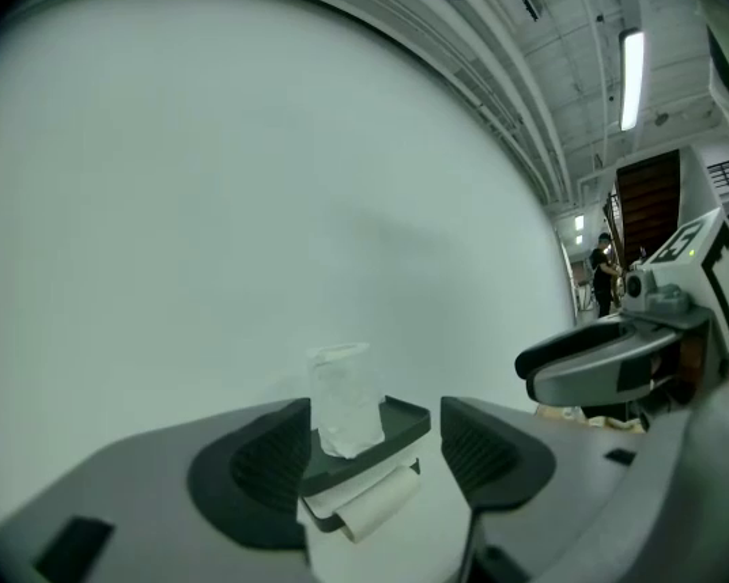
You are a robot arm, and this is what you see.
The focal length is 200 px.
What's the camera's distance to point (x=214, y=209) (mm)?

The camera is 196 millimetres from point (x=214, y=209).

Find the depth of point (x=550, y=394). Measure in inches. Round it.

4 inches, roughly.

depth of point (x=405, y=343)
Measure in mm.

It's roughly 310 millimetres from the lens.

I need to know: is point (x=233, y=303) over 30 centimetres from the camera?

no

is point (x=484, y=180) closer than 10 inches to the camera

no

